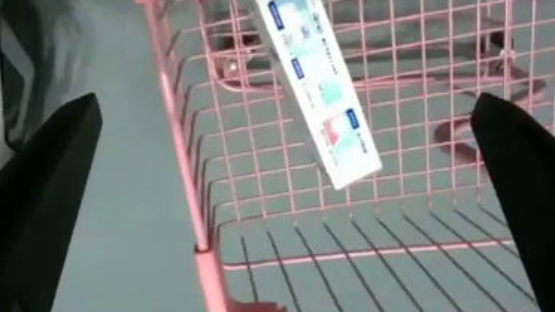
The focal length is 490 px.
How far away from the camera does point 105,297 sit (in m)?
1.22

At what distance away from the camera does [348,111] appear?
13.94 inches

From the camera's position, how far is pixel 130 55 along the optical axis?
99.4 centimetres

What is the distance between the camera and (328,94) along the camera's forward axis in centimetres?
34.4

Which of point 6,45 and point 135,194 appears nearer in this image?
point 6,45

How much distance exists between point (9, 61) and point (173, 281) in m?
0.66

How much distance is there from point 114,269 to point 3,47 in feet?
2.03

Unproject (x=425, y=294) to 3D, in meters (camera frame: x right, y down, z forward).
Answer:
(0.334, 0.316, 1.148)

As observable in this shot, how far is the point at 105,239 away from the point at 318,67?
963mm

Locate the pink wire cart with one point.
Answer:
(217,263)

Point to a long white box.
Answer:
(303, 24)

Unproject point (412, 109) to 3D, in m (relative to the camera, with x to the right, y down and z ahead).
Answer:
(0.257, -0.087, 0.951)

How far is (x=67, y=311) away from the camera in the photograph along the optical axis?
4.016 ft

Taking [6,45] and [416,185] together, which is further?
[416,185]

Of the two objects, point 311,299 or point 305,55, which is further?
point 311,299

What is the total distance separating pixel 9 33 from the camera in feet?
2.56

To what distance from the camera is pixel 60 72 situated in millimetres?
1003

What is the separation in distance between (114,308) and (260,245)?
1.454 ft

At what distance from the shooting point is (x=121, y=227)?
1.14m
